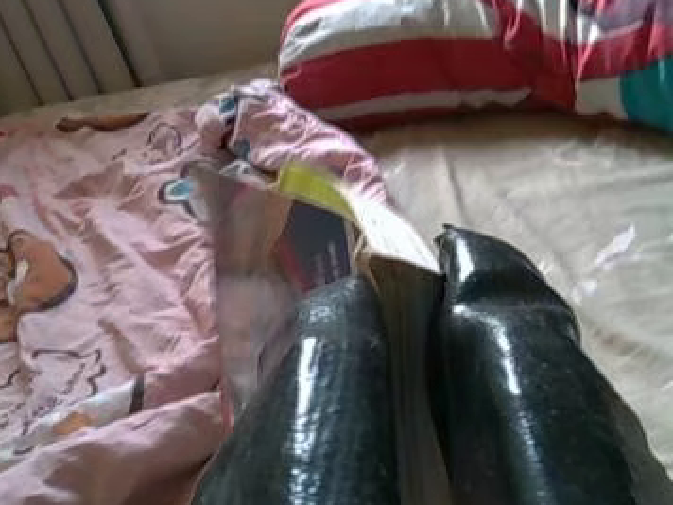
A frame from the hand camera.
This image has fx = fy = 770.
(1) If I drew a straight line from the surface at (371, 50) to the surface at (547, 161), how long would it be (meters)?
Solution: 0.289 m
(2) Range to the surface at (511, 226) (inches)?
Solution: 32.2 in
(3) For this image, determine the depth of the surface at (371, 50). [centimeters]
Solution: 102.2 cm
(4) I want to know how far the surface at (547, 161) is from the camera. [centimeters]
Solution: 90.5 cm
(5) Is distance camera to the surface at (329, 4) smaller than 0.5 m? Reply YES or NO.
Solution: NO
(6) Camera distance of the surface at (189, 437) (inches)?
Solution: 22.7 in
